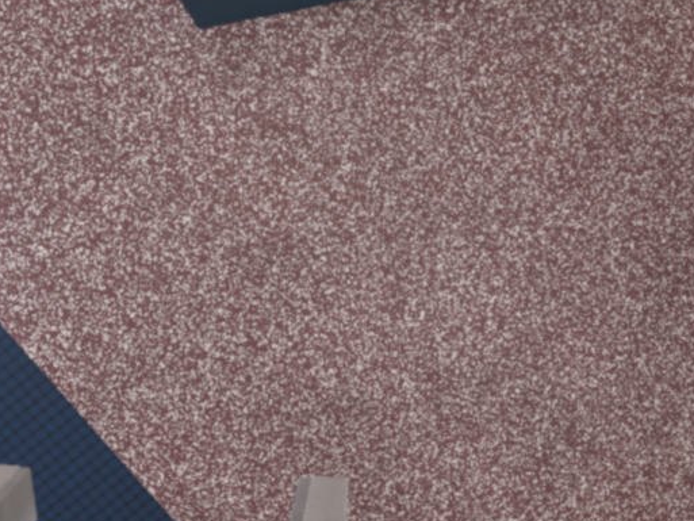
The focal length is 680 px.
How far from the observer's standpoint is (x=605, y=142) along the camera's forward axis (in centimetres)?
35.1

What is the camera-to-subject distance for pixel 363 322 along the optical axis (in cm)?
35.2

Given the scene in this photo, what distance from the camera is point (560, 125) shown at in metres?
0.35

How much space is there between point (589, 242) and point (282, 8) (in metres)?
0.20

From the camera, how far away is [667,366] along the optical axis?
366 millimetres

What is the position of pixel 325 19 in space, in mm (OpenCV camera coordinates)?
(-11, -120, 335)

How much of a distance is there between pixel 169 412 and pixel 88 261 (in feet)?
0.28

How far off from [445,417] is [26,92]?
266 millimetres

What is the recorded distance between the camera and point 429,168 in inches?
13.64

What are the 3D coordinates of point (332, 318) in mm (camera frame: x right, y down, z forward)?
(-7, 30, 351)

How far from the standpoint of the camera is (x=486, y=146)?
0.35m

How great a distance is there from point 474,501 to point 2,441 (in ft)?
3.34

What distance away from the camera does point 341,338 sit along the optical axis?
0.35 meters

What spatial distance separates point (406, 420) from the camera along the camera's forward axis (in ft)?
1.18

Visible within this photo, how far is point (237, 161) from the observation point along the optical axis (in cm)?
34.0

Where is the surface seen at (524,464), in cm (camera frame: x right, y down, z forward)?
(9.7, 11.1, 36.6)
